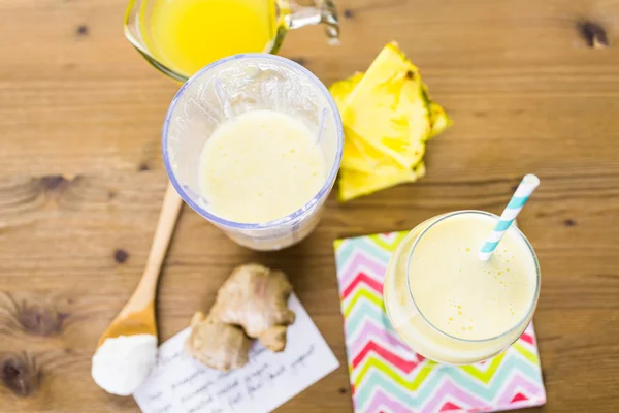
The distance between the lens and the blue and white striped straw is 48.6 centimeters.
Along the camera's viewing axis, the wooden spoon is 61.0 centimeters out.
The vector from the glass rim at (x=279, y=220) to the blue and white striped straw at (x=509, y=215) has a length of 13.5 centimeters.
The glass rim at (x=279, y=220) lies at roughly 52.7 centimeters from the camera.
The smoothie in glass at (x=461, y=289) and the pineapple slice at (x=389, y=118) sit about 13.4 centimeters from each other.
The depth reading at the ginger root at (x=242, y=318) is 59.0 centimeters.
